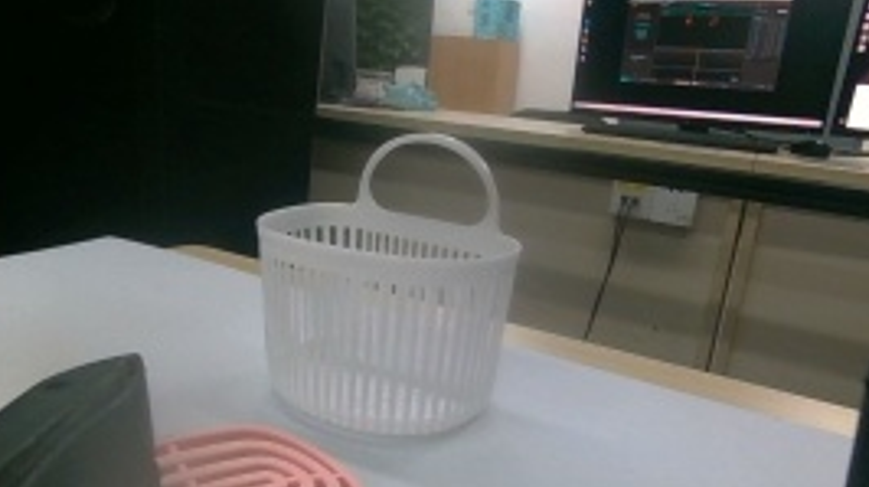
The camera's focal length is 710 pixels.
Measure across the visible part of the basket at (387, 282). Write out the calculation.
True size ≈ 12.5 cm
Edges: (262, 284), (511, 284)
Size in the image = 511 - 262 = 249 px
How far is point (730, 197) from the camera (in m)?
1.388
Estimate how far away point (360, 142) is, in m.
1.401
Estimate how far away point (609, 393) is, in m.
0.418
